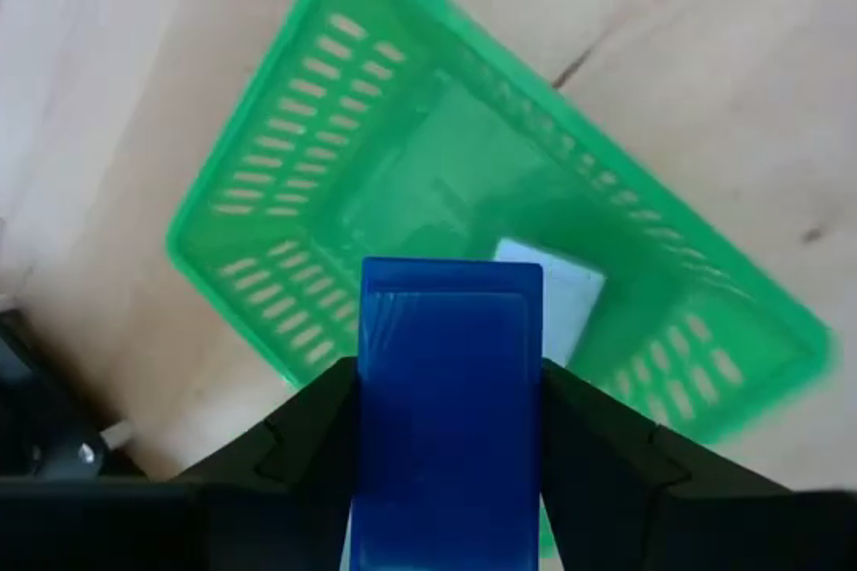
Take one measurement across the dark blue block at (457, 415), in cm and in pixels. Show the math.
Physical size ~ 3.1 cm
Edge pixels: (361, 413), (537, 418)
Apparent size = sqrt((537 - 361)**2 + (418 - 413)**2) = 176 px
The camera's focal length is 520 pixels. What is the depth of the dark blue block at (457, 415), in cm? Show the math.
Depth = focal length * physical size / apparent size = 520 * 3.1 / 176 = 9.2 cm
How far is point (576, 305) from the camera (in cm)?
17.3
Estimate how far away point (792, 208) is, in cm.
15.6
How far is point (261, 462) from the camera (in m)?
0.062
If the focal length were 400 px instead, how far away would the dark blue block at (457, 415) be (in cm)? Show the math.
Depth = focal length * physical size / apparent size = 400 * 3.1 / 176 = 7.0 cm
